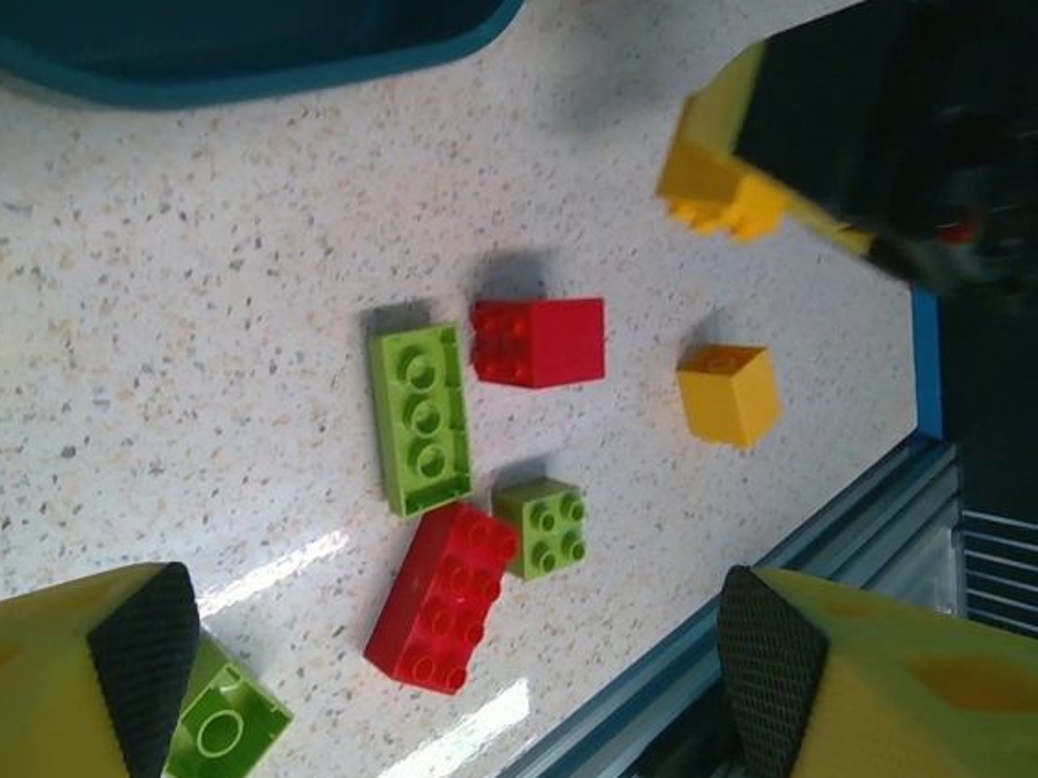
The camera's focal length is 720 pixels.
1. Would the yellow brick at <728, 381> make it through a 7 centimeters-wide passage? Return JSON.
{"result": true}
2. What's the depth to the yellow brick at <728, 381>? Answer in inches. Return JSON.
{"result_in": 13.2}
